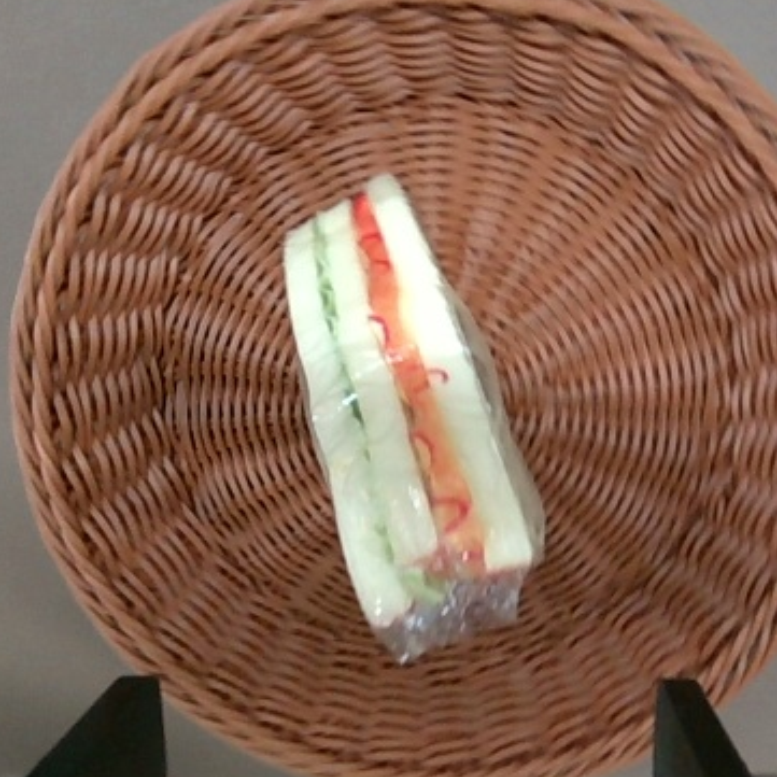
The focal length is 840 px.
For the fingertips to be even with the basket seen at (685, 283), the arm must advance 160 millimeters.
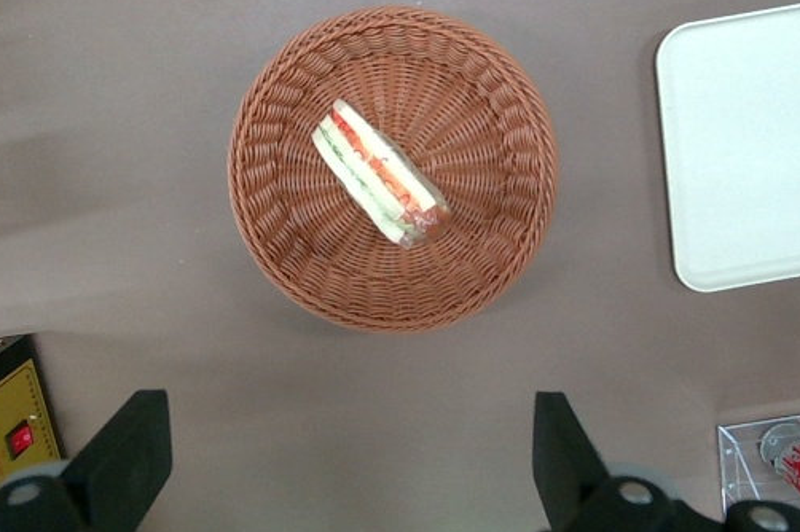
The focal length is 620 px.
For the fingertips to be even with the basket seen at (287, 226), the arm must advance 426 millimeters.
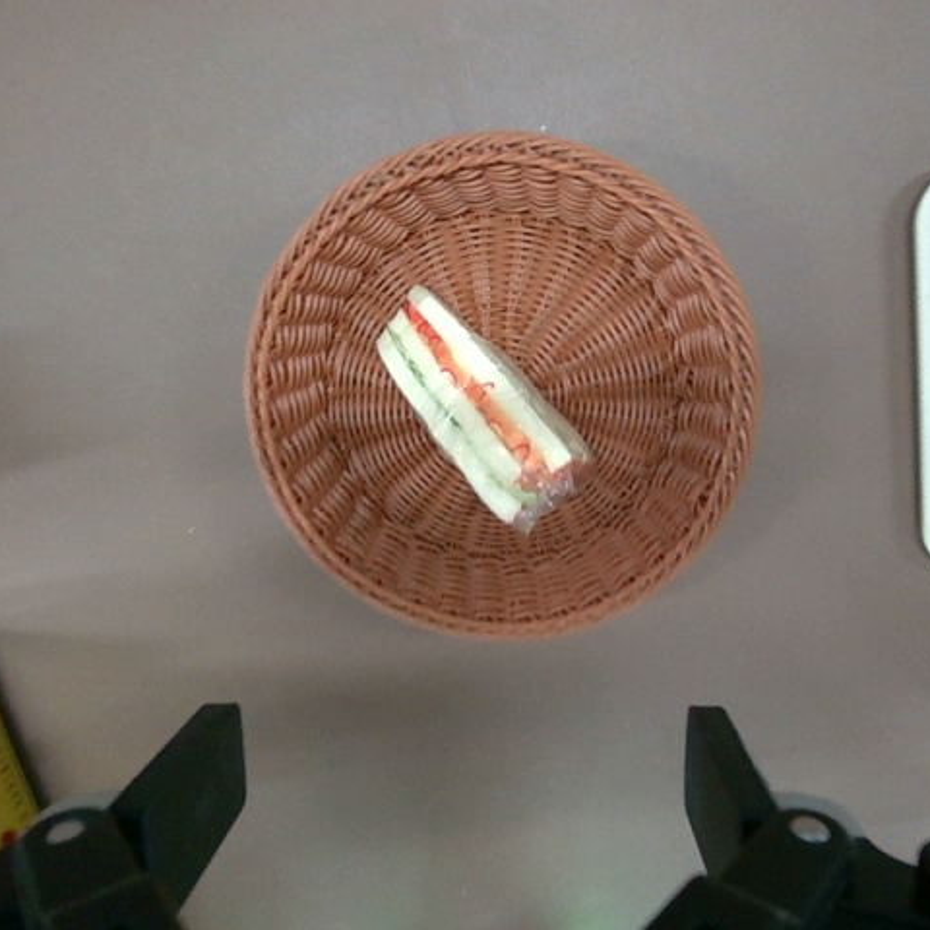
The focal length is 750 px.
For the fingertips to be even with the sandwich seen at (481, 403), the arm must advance 231 millimeters.
